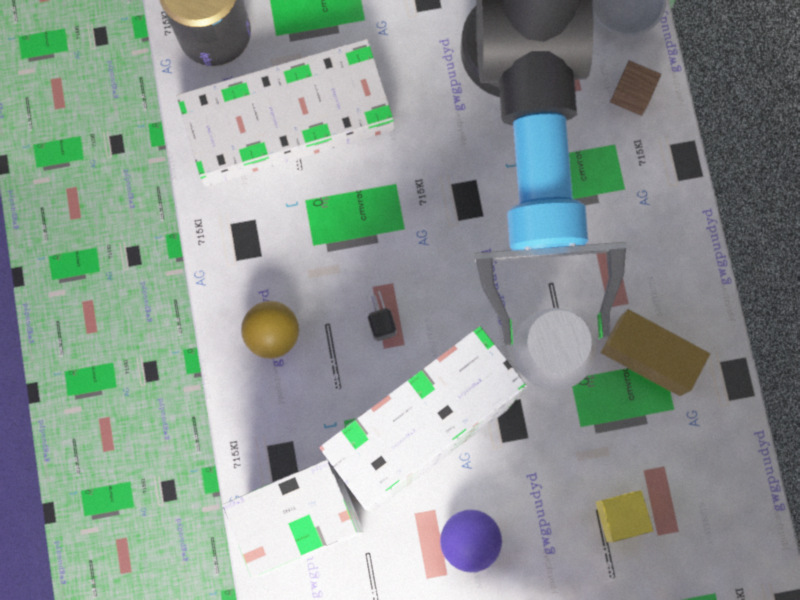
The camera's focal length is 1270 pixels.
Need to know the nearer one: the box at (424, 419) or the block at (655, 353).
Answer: It looks like the box is nearer.
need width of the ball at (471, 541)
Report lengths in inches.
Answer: 2.2 inches or so.
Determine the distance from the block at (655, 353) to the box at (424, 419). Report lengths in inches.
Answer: Close to 11.0 inches.
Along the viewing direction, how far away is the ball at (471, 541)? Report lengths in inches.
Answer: It's about 44.3 inches away.
